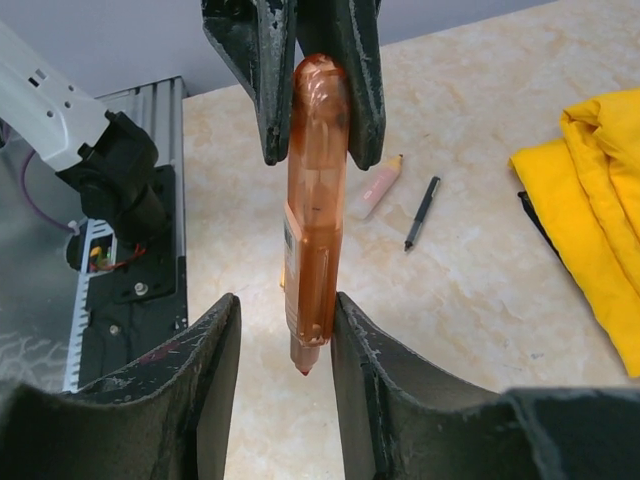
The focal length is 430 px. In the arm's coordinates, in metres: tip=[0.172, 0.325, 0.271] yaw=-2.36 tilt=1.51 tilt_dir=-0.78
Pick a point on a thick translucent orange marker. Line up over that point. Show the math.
Thick translucent orange marker: at (314, 230)
Going straight down, the gripper lands at: (285, 302)
Gap right in the image ≈ 0.014 m
Gap up in the image ≈ -0.006 m (measured parallel to the ground, though from here the point appears above the landing spot)
Image right, in the arm's axes = (cos(yaw), sin(yaw)) = (cos(-2.36), sin(-2.36)) = (-0.710, -0.704)
Image up, in the arm's axes = (-sin(yaw), cos(yaw)) = (0.704, -0.710)
Move = gap right × image right + gap up × image up = 0.014 × (-0.710, -0.704) + (-0.006) × (0.704, -0.710) = (-0.014, -0.006) m
Goal = tip + move = (0.172, 0.325) + (-0.014, -0.006) = (0.158, 0.319) m
Distance to move = √((-0.014)² + (-0.006)²) = 0.015 m
Lined up to begin with (within 0.02 m)? 0.015 < 0.02, so yes
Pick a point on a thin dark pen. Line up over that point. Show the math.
Thin dark pen: at (422, 212)
Going straight down, the gripper lands at: (285, 302)
Gap right in the image ≈ 0.107 m
Gap up in the image ≈ 0.233 m
Image right, in the arm's axes = (cos(yaw), sin(yaw)) = (cos(-2.36), sin(-2.36)) = (-0.710, -0.704)
Image up, in the arm's axes = (-sin(yaw), cos(yaw)) = (0.704, -0.710)
Move = gap right × image right + gap up × image up = 0.107 × (-0.710, -0.704) + 0.233 × (0.704, -0.710) = (0.088, -0.241) m
Goal = tip + move = (0.172, 0.325) + (0.088, -0.241) = (0.260, 0.084) m
Distance to move = √(0.088² + (-0.241)²) = 0.257 m
Lined up to begin with (within 0.02 m)? 0.257 ≥ 0.02, so no
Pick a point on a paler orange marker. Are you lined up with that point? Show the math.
Paler orange marker: at (376, 184)
Going straight down, the gripper lands at: (285, 302)
Gap right in the image ≈ 0.062 m
Gap up in the image ≈ 0.274 m
Image right, in the arm's axes = (cos(yaw), sin(yaw)) = (cos(-2.36), sin(-2.36)) = (-0.710, -0.704)
Image up, in the arm's axes = (-sin(yaw), cos(yaw)) = (0.704, -0.710)
Move = gap right × image right + gap up × image up = 0.062 × (-0.710, -0.704) + 0.274 × (0.704, -0.710) = (0.149, -0.238) m
Goal = tip + move = (0.172, 0.325) + (0.149, -0.238) = (0.321, 0.087) m
Distance to move = √(0.149² + (-0.238)²) = 0.281 m
Lined up (within 0.02 m)? 0.281 ≥ 0.02, so no
